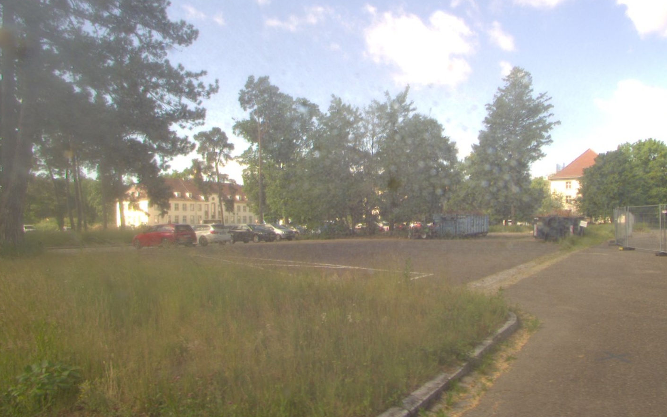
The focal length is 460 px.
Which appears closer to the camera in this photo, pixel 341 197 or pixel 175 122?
pixel 175 122

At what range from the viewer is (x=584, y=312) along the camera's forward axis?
742 cm

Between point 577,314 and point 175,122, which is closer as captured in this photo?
point 577,314

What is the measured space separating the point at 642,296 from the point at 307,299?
7.02m

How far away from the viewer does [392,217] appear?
32.9 metres

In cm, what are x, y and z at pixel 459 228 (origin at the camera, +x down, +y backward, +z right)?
(137, -3241, 899)

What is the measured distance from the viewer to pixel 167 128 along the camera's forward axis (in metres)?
19.8

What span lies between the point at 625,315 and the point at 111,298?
307 inches

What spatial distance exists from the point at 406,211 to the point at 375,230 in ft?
17.5

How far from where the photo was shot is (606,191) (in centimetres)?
6533

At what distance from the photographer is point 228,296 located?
243 inches

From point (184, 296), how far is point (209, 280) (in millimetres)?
1038

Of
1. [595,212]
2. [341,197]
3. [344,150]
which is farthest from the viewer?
[595,212]

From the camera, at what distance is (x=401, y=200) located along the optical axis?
1334 inches

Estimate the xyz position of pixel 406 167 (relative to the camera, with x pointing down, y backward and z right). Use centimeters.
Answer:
(-265, -3113, 497)

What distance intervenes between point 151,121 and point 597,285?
698 inches

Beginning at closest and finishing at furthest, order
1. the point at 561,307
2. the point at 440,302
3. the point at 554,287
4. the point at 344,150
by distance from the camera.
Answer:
1. the point at 440,302
2. the point at 561,307
3. the point at 554,287
4. the point at 344,150

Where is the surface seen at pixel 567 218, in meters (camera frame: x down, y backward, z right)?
(0.63, -28.51, 14.82)

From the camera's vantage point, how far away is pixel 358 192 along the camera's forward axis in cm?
3625

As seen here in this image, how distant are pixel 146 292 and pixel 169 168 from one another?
711 inches

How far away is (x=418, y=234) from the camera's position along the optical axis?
32656 millimetres

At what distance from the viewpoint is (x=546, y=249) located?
2272 cm
